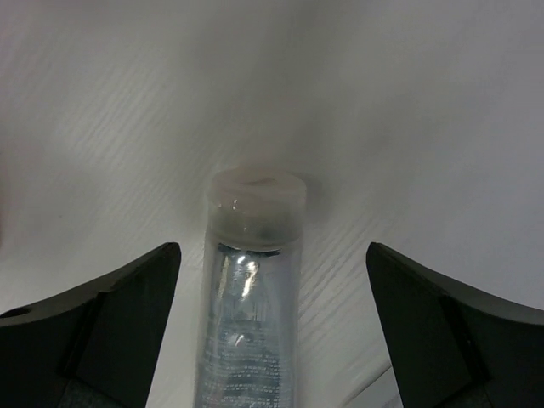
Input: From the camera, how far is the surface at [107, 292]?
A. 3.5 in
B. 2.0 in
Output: A
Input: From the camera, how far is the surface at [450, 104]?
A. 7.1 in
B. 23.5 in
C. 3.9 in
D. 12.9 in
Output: A
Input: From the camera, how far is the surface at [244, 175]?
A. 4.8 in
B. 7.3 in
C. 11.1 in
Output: B
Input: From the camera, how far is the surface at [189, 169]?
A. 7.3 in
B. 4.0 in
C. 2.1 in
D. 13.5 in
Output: A
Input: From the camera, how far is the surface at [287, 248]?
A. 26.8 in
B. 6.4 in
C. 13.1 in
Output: B
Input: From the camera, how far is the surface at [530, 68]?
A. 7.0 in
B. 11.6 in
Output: A
